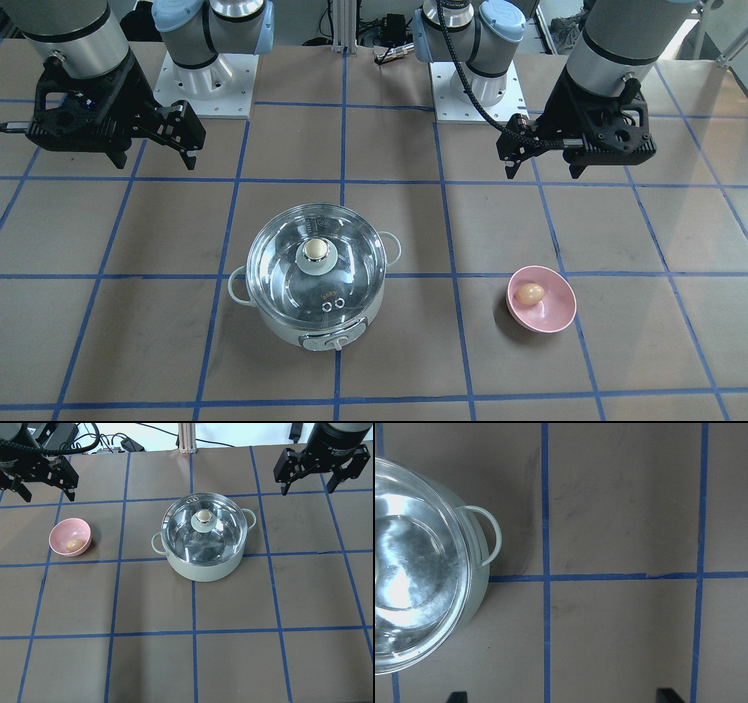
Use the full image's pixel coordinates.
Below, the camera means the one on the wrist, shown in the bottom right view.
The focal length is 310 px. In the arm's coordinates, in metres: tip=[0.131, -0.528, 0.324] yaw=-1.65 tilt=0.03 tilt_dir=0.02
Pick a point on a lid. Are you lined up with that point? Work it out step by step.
Lid: at (407, 590)
Where the gripper would land: (545, 607)
Gap right in the image ≈ -0.176 m
Gap up in the image ≈ 0.038 m
Image right, in the arm's axes = (cos(yaw), sin(yaw)) = (cos(-1.65), sin(-1.65)) = (-0.079, -0.997)
Image up, in the arm's axes = (-sin(yaw), cos(yaw)) = (0.997, -0.079)
Move = gap right × image right + gap up × image up = -0.176 × (-0.079, -0.997) + 0.038 × (0.997, -0.079) = (0.052, 0.172) m
New position = tip + move = (0.131, -0.528) + (0.052, 0.172) = (0.183, -0.356) m
Length of the move = √(0.052² + 0.172²) = 0.180 m
Lined up (within 0.02 m)? 0.180 ≥ 0.02, so no
